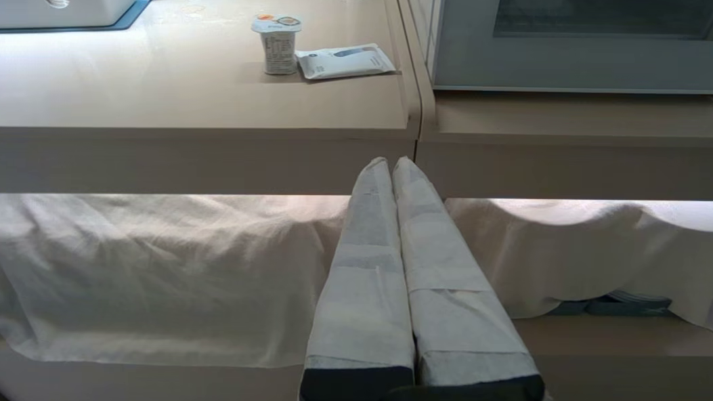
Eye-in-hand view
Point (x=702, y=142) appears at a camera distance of 49.3 centimeters.
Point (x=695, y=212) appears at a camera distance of 74.5 centimeters.
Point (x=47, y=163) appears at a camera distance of 51.0 centimeters.
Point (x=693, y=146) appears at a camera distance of 49.6 centimeters.
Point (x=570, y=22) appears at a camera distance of 47.8 centimeters.
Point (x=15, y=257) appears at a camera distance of 78.9 centimeters.
